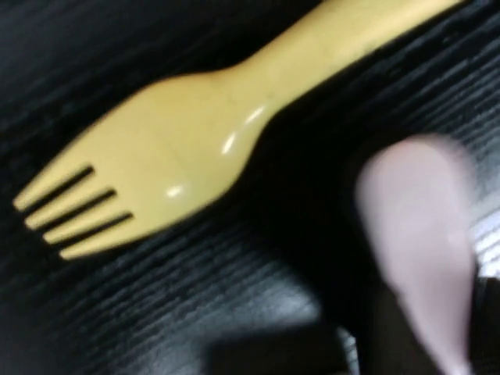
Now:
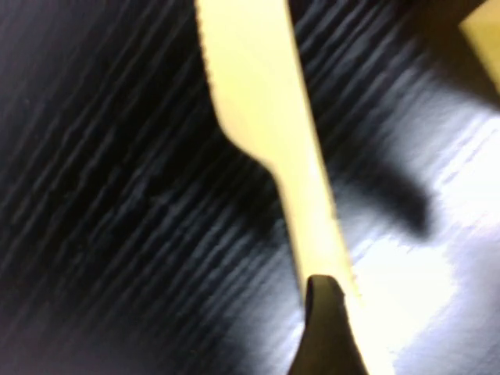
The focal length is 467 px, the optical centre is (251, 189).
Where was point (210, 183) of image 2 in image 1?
out of view
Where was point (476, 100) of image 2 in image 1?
out of view
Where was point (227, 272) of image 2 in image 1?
out of view
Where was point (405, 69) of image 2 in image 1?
out of view
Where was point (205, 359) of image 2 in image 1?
out of view
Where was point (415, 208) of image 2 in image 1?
out of view
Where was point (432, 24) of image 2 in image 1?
out of view
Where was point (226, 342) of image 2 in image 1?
out of view
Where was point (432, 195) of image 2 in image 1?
out of view
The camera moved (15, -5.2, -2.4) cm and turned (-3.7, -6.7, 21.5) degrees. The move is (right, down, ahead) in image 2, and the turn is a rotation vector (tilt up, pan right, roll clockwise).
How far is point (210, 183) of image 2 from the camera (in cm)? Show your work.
Match in image 1: out of view, so can't triangulate
Estimated depth ≈ 12.4 cm
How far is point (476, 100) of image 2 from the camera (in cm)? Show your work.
Match in image 1: out of view, so can't triangulate
Estimated depth ≈ 12.1 cm
